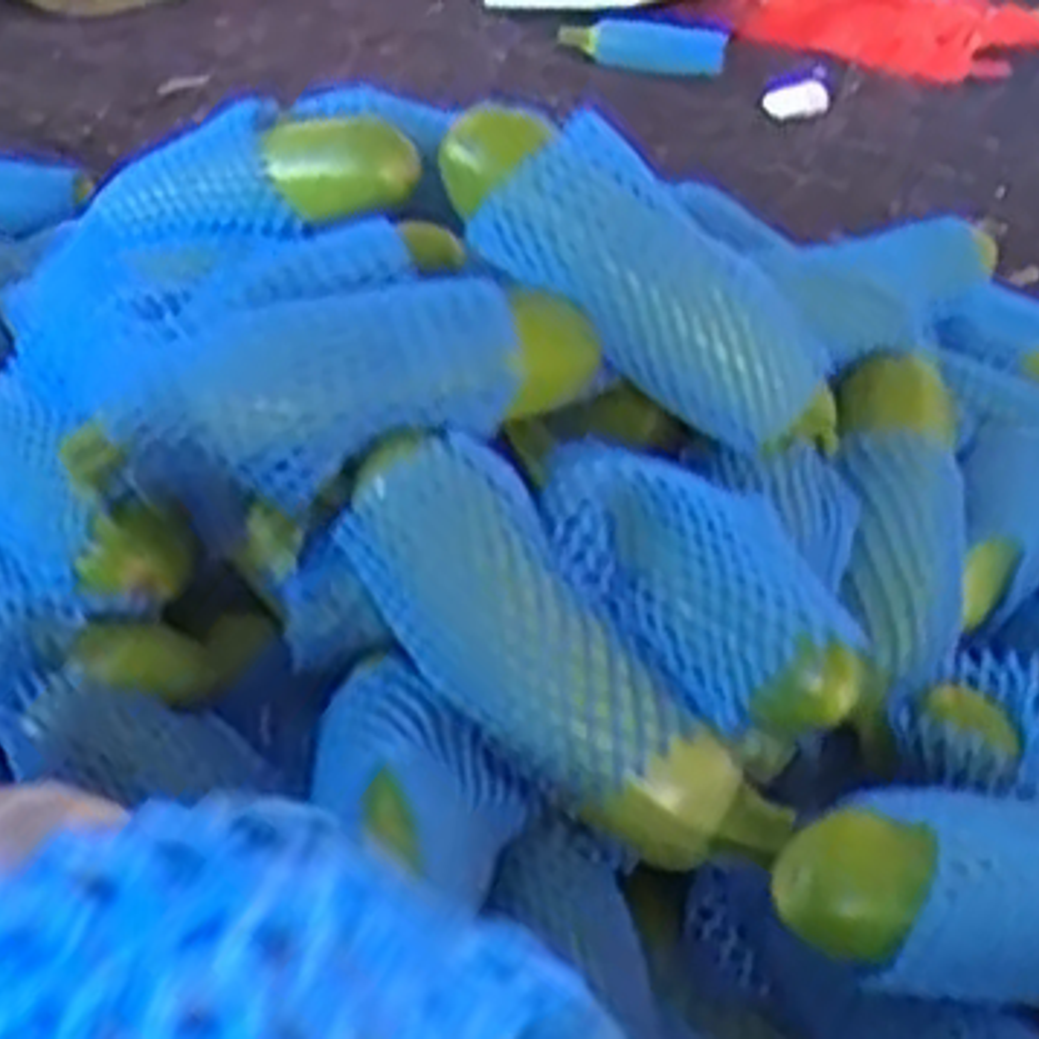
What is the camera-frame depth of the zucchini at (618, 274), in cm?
72.0
